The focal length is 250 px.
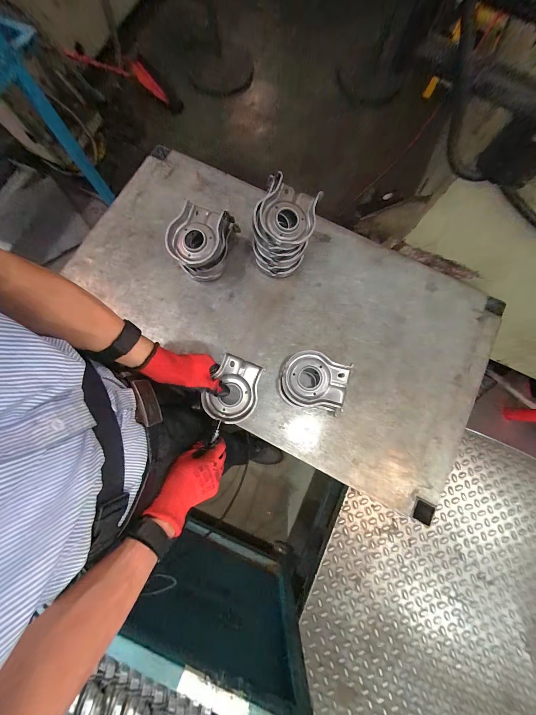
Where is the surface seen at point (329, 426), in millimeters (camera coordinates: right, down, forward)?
(122, 135, 482)

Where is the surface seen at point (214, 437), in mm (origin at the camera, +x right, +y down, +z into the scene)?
(-99, 149, 457)

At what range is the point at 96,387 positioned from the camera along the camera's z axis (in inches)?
13.10

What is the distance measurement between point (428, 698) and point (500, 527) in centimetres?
57.3

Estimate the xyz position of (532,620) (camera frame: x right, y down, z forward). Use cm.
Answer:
(86.6, 86.2, 80.4)

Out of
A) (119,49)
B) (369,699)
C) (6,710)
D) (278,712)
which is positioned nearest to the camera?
(6,710)

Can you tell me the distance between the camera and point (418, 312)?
20.98 inches

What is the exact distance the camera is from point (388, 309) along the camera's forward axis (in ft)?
1.767

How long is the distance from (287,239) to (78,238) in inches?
51.70

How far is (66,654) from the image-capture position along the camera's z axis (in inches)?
9.07

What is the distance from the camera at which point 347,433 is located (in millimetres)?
480

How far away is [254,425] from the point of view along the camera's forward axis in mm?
474

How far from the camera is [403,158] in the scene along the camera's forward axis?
3.116 ft

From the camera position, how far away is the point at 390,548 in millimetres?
837

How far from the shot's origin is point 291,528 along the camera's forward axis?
1137 mm

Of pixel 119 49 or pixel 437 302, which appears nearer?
pixel 437 302

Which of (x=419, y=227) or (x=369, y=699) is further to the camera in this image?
(x=369, y=699)

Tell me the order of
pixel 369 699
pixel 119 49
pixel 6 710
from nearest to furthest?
pixel 6 710 < pixel 369 699 < pixel 119 49

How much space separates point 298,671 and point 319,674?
32.4cm

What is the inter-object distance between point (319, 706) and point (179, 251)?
136.0 cm

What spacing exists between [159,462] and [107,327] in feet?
0.680

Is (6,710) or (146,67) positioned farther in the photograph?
(146,67)

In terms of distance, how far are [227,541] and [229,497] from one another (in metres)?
0.170
